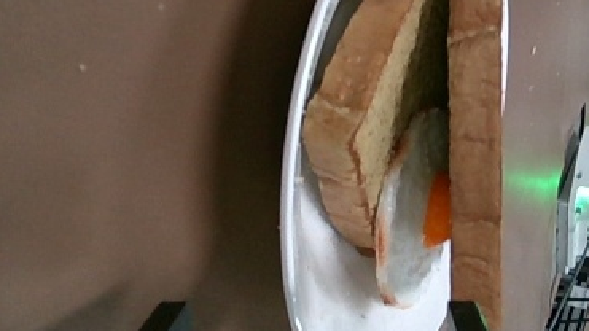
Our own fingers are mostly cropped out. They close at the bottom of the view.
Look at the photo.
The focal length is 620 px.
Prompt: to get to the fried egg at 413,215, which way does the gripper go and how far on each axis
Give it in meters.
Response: Right 0.033 metres / up 0.006 metres / forward 0.084 metres.

